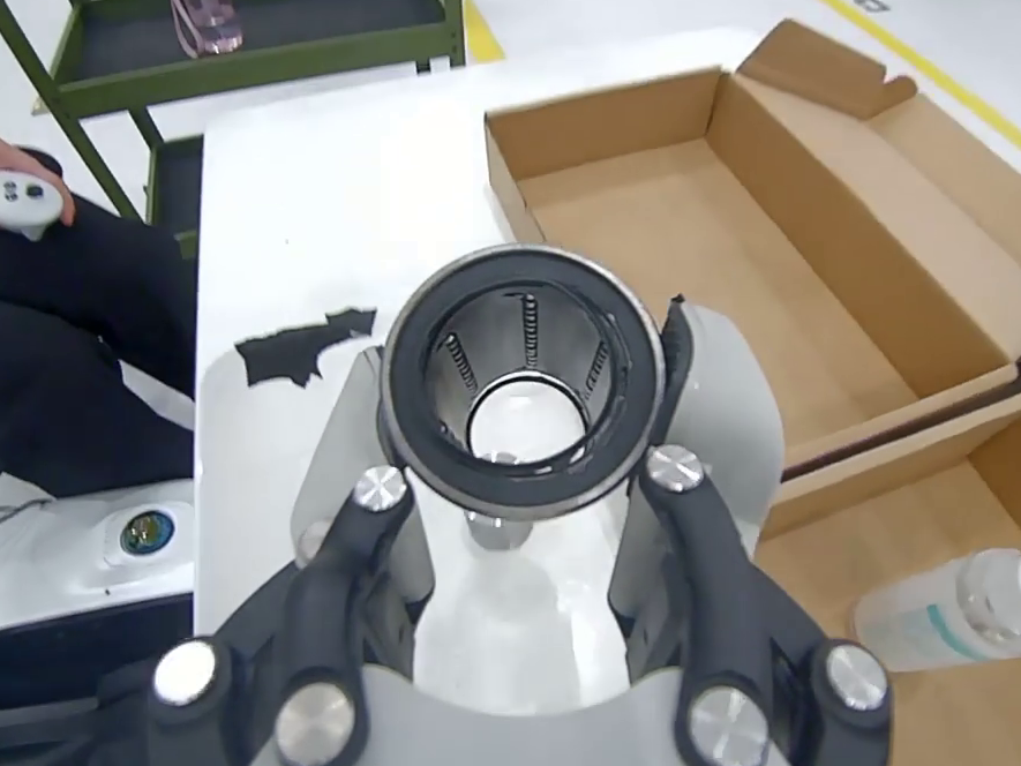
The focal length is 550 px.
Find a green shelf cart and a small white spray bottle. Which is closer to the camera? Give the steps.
Green shelf cart: pixel (312, 21), depth ~ 100.5 cm
Small white spray bottle: pixel (988, 605), depth ~ 18.8 cm
Comparison: 18.8 < 100.5
Closer to the camera: small white spray bottle
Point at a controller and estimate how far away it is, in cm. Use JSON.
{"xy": [19, 203], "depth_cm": 48.4}
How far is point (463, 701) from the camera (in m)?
0.258
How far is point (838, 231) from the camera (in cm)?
37.9
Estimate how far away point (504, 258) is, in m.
0.113
